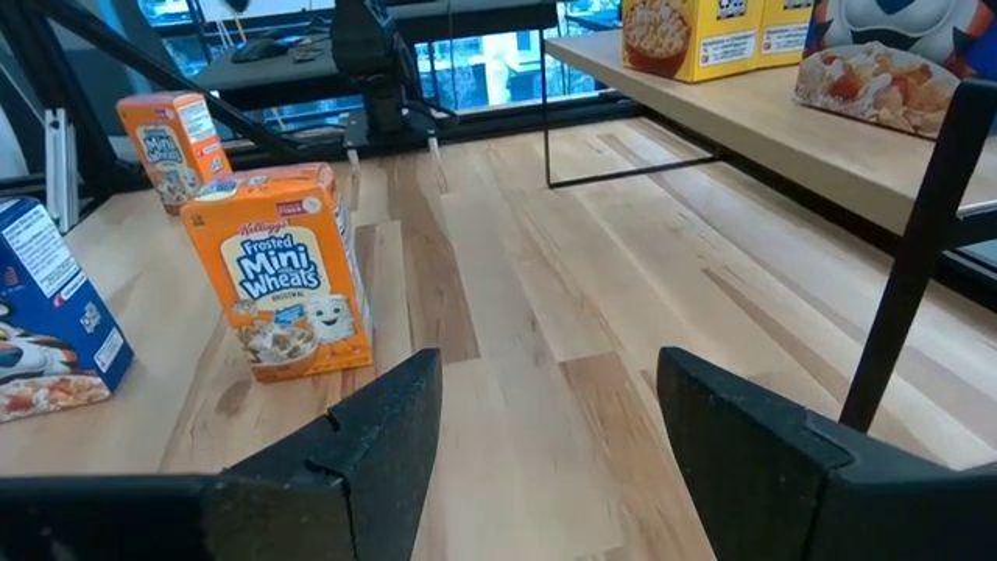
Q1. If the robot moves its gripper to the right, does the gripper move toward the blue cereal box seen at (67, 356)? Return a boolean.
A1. false

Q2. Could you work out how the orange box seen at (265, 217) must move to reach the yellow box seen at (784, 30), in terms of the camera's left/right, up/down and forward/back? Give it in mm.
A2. 278 mm right, then 103 mm up, then 9 mm forward

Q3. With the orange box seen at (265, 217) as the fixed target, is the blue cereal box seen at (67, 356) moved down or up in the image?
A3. up

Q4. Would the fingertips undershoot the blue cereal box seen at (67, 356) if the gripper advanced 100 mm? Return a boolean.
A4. true

